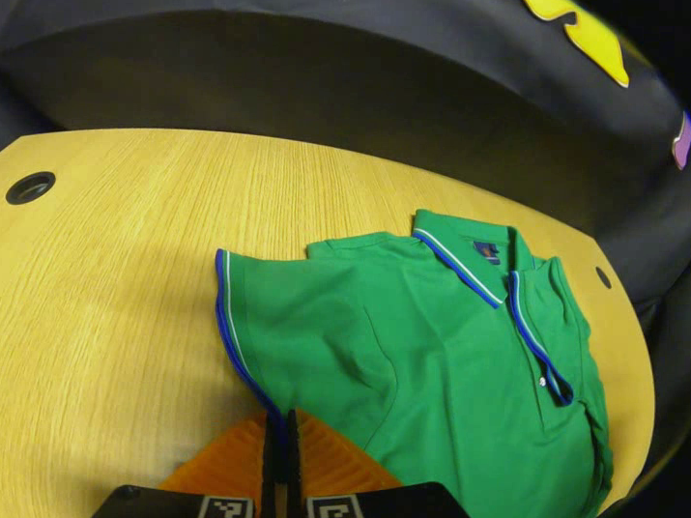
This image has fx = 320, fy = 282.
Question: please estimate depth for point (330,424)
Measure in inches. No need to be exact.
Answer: 5

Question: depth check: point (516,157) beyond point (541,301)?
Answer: Yes

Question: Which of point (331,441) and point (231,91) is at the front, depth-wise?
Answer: point (331,441)

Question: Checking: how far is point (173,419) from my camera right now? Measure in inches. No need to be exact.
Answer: 4

